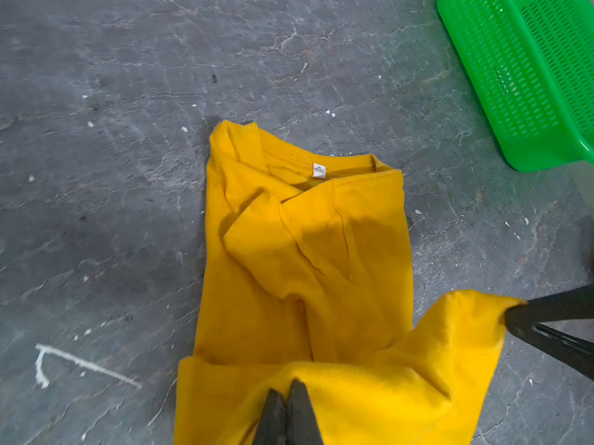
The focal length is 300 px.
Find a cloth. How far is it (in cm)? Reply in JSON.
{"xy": [308, 301], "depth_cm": 25.5}
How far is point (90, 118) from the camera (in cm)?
24.4
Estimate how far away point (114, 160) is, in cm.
24.3
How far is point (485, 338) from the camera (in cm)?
18.6
